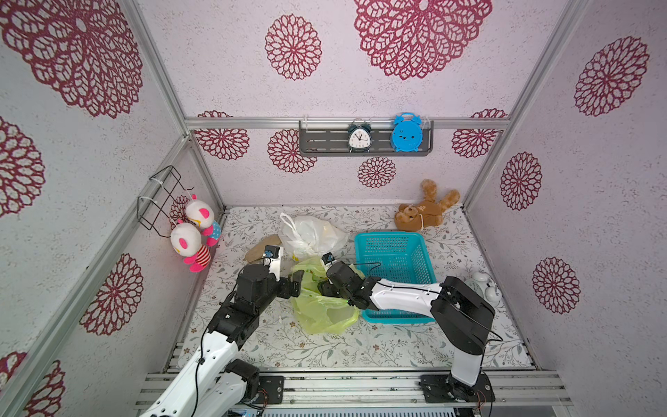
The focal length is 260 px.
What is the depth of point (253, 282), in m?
0.555
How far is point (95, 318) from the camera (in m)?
0.614
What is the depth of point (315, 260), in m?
0.851
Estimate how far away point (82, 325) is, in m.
0.583
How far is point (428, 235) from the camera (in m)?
1.134
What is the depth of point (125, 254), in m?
0.705
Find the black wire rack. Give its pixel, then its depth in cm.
(156, 204), 76.9 cm
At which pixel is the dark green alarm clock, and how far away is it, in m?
(359, 137), 0.915 m
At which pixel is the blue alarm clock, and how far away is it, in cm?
(406, 132), 91.7 cm
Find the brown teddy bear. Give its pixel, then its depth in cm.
(409, 219), 107.5 cm
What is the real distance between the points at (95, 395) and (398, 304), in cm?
75.1
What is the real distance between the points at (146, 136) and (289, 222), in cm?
51.7
